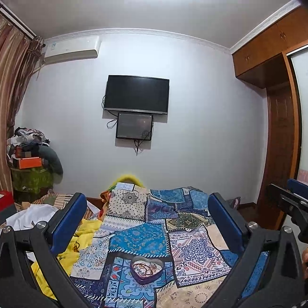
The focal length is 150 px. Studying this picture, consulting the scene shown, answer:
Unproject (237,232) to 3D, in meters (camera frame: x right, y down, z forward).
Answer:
(0.054, 0.050, 0.073)

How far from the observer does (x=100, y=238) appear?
1.714ft

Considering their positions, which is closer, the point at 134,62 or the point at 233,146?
the point at 134,62

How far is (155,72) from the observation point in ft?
5.34

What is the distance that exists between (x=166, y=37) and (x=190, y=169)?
189.1 centimetres

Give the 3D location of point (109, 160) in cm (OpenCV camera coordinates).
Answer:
(-52.8, 7.5, 167.3)

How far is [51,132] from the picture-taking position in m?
1.53

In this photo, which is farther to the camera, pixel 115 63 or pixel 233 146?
pixel 233 146

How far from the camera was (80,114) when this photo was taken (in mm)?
1570

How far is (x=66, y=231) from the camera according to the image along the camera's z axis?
0.254ft

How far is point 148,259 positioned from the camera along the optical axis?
0.40 metres

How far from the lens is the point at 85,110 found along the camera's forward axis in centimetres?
157.4

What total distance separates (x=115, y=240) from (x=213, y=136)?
172.3 cm

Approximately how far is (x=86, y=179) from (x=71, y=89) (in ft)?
3.86

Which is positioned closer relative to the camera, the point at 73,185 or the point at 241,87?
the point at 73,185

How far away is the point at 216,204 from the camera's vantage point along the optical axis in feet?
0.35

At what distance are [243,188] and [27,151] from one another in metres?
2.95
